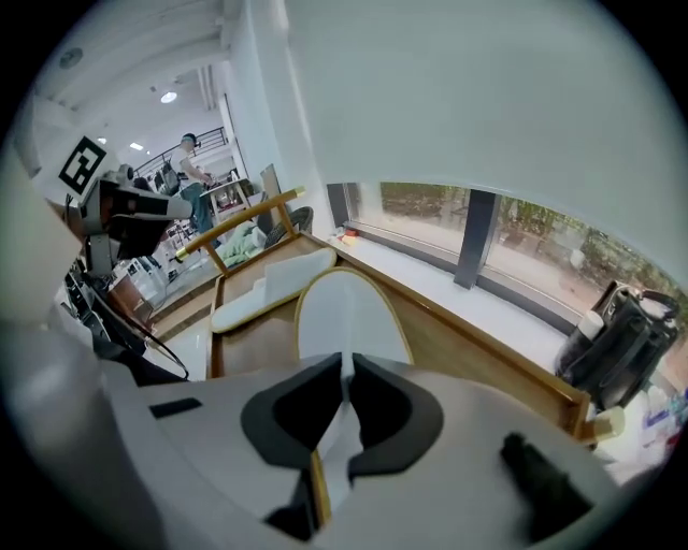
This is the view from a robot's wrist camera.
Q: The surface at column 483, row 232 nearer to the lens than the surface at column 339, row 160?
A: yes
Q: Along the viewing direction, how far away is the surface at column 373, row 226?
A: around 1.055 meters
Q: Which one is deeper in the image, the surface at column 459, row 305 or the surface at column 218, row 361?
A: the surface at column 459, row 305
Q: Does the surface at column 446, row 357 or the surface at column 259, row 361 sit farther from the camera?
A: the surface at column 259, row 361
Q: Can you estimate how far the surface at column 459, row 305 is from the surface at column 218, row 361?
A: around 0.663 meters
Q: Any idea how far the surface at column 373, row 226 is from the surface at column 483, row 232?
A: around 0.727 meters
Q: How far is the surface at column 259, row 361 to the surface at column 446, row 357?
A: around 0.226 meters
